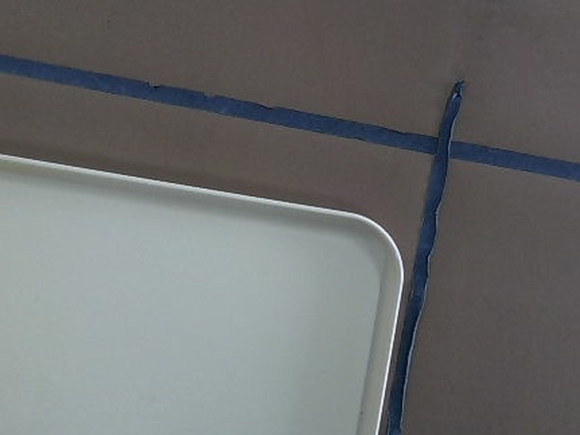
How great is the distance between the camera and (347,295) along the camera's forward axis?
1.145 ft

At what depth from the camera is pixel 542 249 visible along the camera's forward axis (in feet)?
1.136

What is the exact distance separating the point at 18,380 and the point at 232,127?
183mm

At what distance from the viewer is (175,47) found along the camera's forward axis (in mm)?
358

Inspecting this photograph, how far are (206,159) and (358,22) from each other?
0.115 m

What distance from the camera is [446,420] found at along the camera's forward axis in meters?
0.348

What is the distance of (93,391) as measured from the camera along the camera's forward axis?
14.05 inches

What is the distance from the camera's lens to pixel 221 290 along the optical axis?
1.160ft

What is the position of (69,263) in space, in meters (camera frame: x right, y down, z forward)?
(-0.121, 0.025, 0.358)

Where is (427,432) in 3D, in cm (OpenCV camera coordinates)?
(7.8, 12.2, 34.9)

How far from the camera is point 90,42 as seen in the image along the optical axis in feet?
1.181

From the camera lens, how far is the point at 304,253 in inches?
13.81

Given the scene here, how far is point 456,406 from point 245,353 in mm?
123

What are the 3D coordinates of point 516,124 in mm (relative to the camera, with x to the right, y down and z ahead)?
(129, -53, 347)

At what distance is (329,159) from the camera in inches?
13.89

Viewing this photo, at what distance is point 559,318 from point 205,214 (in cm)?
20.9

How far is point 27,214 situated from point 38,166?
1.09 inches

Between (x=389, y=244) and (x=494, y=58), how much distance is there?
122 millimetres
